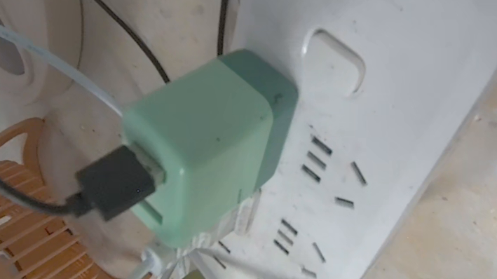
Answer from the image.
Is the green adapter too big across to fit between gripper fingers set to 8cm?
(A) Yes (B) No
(B)
In camera terms, the target is the orange basket located at (15, 274): what left/right, up/down and forward/back move should the green adapter located at (207, 128) make to get there?
(A) 14.8cm to the right, then 8.0cm down, then 15.5cm forward (B) 14.8cm to the left, then 8.0cm up, then 15.5cm forward (C) 14.8cm to the right, then 8.0cm up, then 15.5cm forward (D) 14.8cm to the left, then 8.0cm down, then 15.5cm forward
(D)
